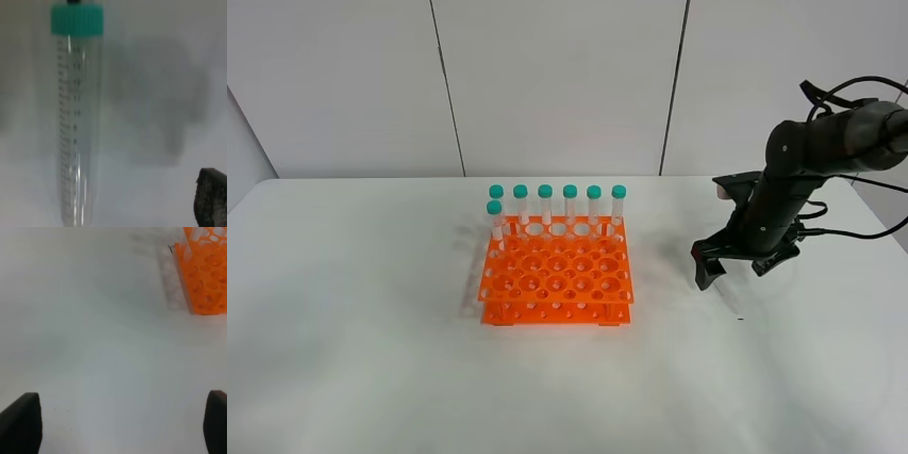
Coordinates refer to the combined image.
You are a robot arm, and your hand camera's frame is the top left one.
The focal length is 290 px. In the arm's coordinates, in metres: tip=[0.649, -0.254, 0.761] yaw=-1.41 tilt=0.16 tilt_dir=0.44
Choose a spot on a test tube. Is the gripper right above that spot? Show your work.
Test tube: at (77, 120)
Spot straight below the gripper: (86, 166)
Error right in the image ≈ -0.004 m
Error up in the image ≈ 0.024 m
Image right, in the arm's axes = (cos(yaw), sin(yaw)) = (cos(-1.41), sin(-1.41)) = (0.160, -0.987)
Image up, in the arm's axes = (-sin(yaw), cos(yaw)) = (0.987, 0.160)
Move = error right × image right + error up × image up = -0.004 × (0.160, -0.987) + 0.024 × (0.987, 0.160) = (0.023, 0.008) m
Target = tip + move = (0.649, -0.254) + (0.023, 0.008) = (0.672, -0.246) m
Length of the move = √(0.023² + 0.008²) = 0.024 m
Lined up (within 0.02 m)? 0.024 ≥ 0.02, so no
